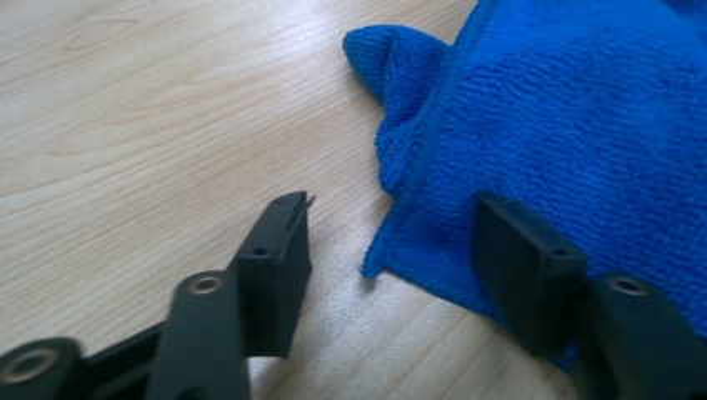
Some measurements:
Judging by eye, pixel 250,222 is 11.5 cm from the camera.
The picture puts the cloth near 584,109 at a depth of 10.0 cm.
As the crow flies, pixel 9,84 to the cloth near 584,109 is 20.5 cm.
